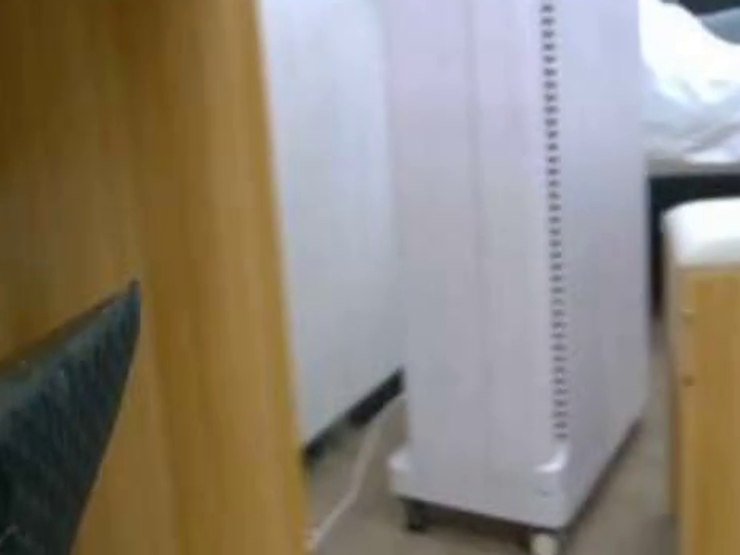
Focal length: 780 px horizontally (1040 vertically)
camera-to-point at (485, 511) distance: 1.3 meters
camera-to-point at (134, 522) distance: 0.5 meters
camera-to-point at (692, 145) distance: 2.1 meters
